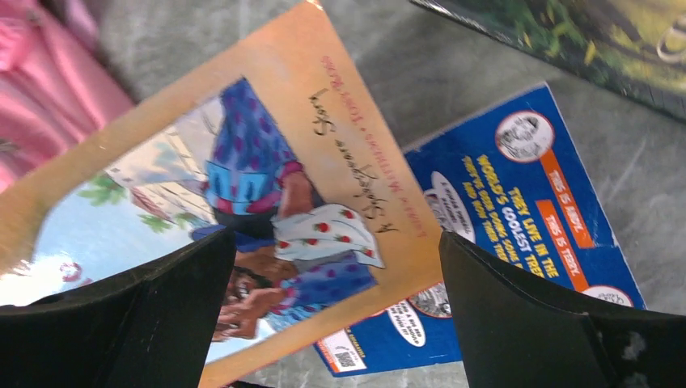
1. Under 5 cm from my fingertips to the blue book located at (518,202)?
nope
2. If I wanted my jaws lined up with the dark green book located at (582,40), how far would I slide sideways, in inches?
4 in right
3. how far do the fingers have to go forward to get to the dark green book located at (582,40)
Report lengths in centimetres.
7 cm
